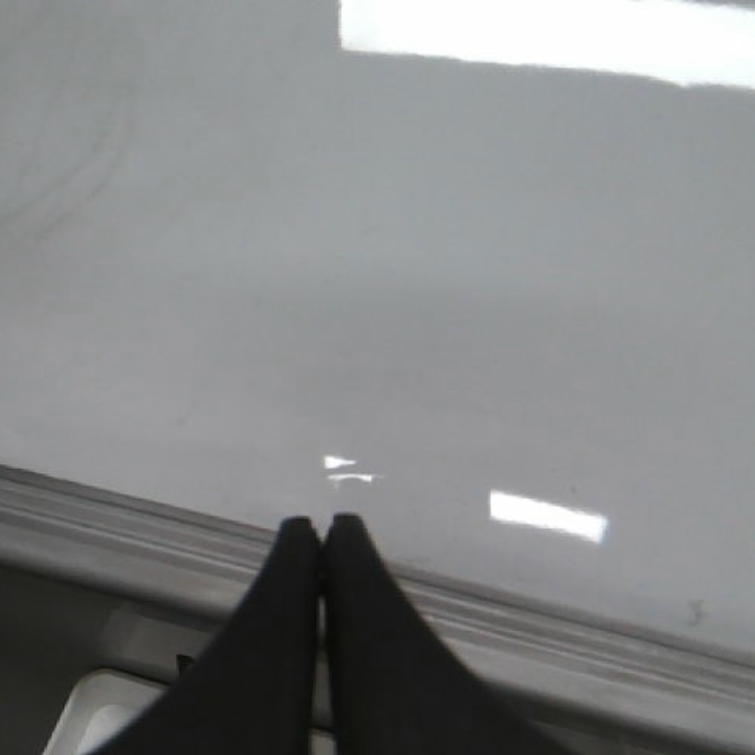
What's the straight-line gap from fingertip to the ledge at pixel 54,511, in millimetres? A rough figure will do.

80 mm.

